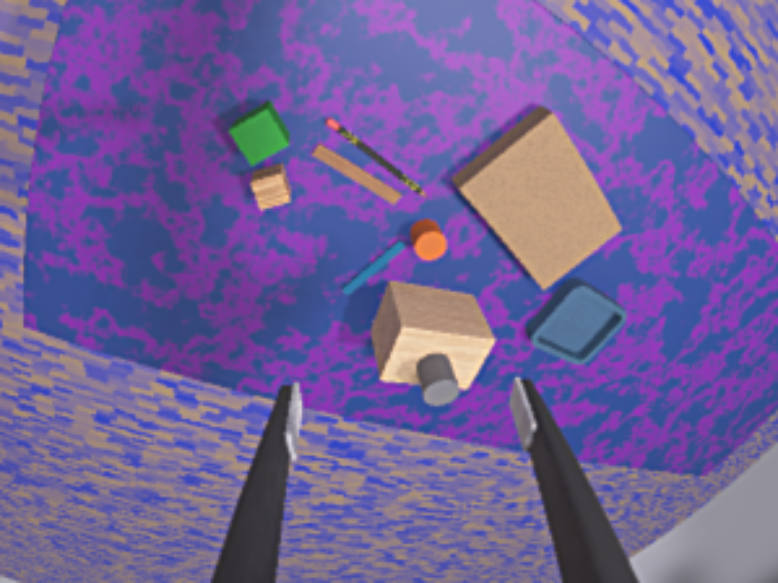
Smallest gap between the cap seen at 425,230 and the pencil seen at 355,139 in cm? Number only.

2.5

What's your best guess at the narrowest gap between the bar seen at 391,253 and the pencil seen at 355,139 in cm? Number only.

5.2

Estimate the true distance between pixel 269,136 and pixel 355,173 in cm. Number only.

9.2

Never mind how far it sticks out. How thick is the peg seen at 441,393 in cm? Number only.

3.6

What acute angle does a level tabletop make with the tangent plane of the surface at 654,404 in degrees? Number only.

0

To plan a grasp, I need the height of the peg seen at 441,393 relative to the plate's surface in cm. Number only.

3.8

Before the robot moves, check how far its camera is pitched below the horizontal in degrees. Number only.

53

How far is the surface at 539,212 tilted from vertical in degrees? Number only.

90

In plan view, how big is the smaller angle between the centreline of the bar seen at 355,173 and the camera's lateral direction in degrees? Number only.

37

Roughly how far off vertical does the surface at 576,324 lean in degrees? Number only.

89

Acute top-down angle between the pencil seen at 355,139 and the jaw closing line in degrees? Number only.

42

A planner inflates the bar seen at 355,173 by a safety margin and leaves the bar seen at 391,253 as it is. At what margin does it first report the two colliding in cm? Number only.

4.0

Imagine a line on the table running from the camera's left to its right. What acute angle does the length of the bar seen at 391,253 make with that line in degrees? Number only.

41

